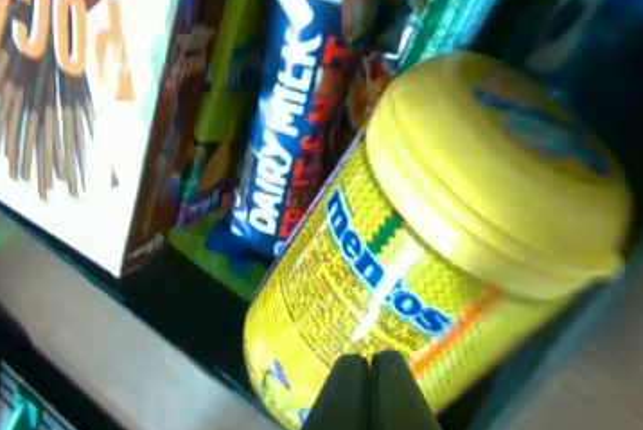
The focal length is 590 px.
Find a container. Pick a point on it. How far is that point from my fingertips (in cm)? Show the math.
Where the fingertips would meet: at (360, 397), depth: about 9.5 cm
Container: at (464, 227), depth: about 10.2 cm
Ahead = object depth - fingertip depth = 10.2 - 9.5 = 0.7 cm
Right of the fingertips: about 1.8 cm
Down from the fingertips: about -2.7 cm
Total distance = sqrt(ahead^2 + right^2 + down^2) = sqrt(0.7^2 + 1.8^2 + (-2.7)^2) = 3.3 cm
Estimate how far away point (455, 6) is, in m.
0.132
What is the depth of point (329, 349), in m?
0.127
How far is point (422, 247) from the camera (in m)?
0.108
